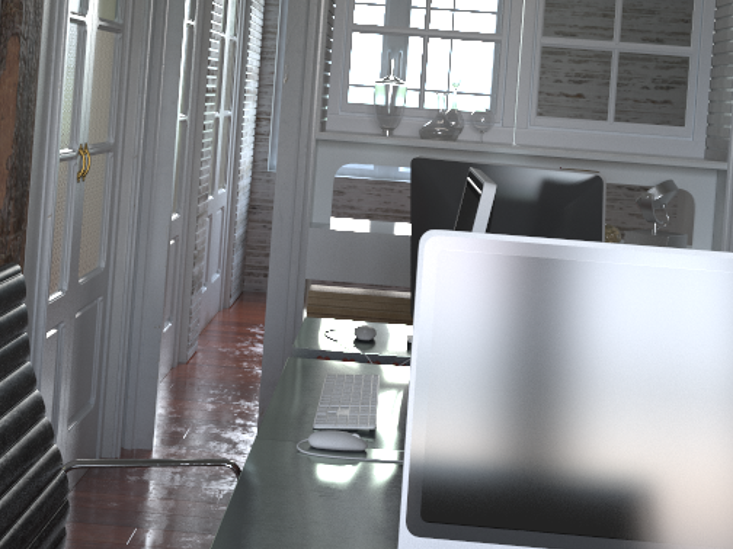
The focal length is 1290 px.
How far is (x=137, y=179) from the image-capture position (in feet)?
15.0

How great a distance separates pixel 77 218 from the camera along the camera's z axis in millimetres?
4006

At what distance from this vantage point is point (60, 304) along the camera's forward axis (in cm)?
390

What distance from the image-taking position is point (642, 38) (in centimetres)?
494

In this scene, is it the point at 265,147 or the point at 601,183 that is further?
the point at 265,147

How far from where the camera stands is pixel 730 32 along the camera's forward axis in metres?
4.66

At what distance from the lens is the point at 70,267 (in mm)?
3979

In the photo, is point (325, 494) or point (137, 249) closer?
point (325, 494)

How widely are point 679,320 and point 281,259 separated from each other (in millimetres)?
3357

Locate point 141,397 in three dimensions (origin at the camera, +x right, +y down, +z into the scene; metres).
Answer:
(-0.82, 0.44, 4.81)

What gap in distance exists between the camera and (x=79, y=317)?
4.22 metres

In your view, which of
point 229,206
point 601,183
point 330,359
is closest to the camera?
point 601,183

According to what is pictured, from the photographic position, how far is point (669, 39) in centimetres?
494

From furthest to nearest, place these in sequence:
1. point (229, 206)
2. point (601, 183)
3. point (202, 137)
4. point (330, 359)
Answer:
point (229, 206)
point (202, 137)
point (330, 359)
point (601, 183)

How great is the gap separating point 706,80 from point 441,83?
1016 millimetres

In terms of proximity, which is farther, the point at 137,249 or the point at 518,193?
the point at 137,249

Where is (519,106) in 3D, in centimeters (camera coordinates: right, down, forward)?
(60, -65, 496)

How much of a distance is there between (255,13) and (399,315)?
3645mm

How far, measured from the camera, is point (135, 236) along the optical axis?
4609 millimetres

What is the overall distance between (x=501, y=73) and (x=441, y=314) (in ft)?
11.9

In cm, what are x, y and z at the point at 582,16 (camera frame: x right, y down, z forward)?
(84, -100, 494)

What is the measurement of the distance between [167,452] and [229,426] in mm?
460

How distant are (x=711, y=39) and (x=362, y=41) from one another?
1.34 meters
